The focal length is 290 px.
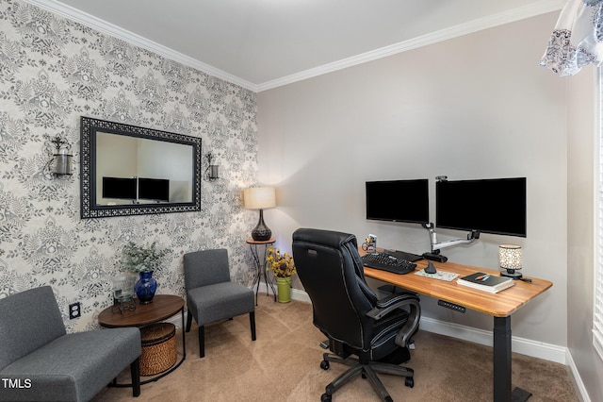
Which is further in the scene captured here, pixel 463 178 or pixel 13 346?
pixel 463 178

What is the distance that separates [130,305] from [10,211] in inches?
40.1

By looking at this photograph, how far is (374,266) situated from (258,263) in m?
1.91

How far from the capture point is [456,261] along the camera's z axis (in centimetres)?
259

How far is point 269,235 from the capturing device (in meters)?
3.60

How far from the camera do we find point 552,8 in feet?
7.13

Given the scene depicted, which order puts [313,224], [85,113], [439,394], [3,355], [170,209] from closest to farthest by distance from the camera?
[3,355] → [439,394] → [85,113] → [170,209] → [313,224]

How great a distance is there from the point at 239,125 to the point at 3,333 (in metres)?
2.81

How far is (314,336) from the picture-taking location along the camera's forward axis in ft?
8.89

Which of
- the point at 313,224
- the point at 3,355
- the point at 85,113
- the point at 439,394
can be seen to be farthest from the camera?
the point at 313,224

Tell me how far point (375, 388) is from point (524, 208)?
1.51 metres

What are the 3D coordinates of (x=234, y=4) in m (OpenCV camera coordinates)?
(-0.51, -1.48, 2.20)

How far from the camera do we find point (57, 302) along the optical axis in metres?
2.03

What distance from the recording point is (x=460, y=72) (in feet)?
8.35

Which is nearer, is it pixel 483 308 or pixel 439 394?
pixel 483 308

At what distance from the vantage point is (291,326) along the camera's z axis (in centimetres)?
292

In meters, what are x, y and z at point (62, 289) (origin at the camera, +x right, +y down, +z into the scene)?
(-1.77, 0.65, 2.16)

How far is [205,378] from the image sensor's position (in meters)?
2.13

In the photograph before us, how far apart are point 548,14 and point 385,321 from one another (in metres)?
2.55

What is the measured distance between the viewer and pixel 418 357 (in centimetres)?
235

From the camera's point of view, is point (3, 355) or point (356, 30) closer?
point (3, 355)

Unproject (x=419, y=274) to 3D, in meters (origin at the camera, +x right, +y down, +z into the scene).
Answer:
(0.86, 0.53, 2.12)

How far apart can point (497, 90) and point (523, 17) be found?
1.78ft
